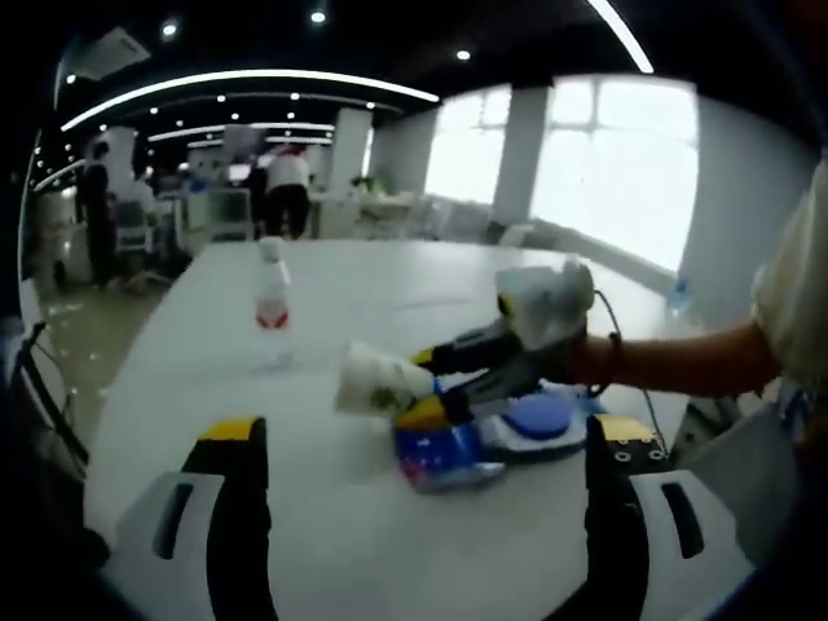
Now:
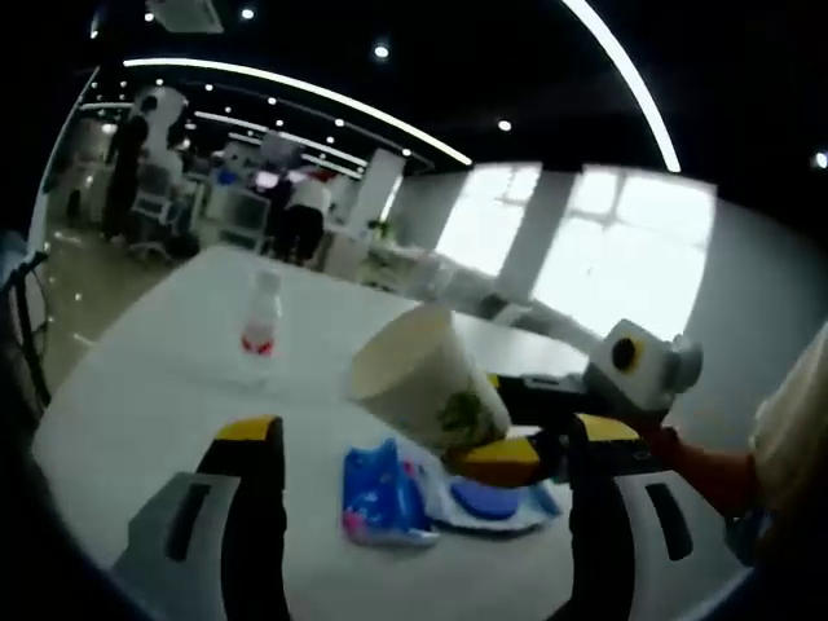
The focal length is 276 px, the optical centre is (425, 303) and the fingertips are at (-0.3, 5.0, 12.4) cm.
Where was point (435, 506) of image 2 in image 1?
[492, 436]
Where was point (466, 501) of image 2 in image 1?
[520, 425]
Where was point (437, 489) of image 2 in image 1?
[491, 419]
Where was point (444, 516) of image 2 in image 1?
[503, 444]
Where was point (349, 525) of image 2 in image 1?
[411, 476]
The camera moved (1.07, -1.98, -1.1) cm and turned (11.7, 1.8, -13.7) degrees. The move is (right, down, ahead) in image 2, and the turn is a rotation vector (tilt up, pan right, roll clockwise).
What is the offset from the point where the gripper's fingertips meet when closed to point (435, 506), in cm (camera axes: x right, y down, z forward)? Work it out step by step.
In image 1: (492, 436)
Lens distortion: too large to triangulate
Estimated depth ≈ 25.1 cm
Right of the camera ≈ 1.1 cm
Down from the camera ≈ 23.0 cm
Offset = (right, down, depth) − fingertips = (1.1, 23.0, 25.1) − (-0.3, 5.0, 12.4) = (1.4, 18.0, 12.7) cm
Is that point where the fingertips would close? no
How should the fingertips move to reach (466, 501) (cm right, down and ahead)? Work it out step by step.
In image 1: (520, 425)
Lens distortion: too large to triangulate
Estimated depth ≈ 28.1 cm
Right of the camera ≈ 5.2 cm
Down from the camera ≈ 25.0 cm
Offset = (right, down, depth) − fingertips = (5.2, 25.0, 28.1) − (-0.3, 5.0, 12.4) = (5.5, 20.0, 15.7) cm
Is that point where the fingertips would close? no
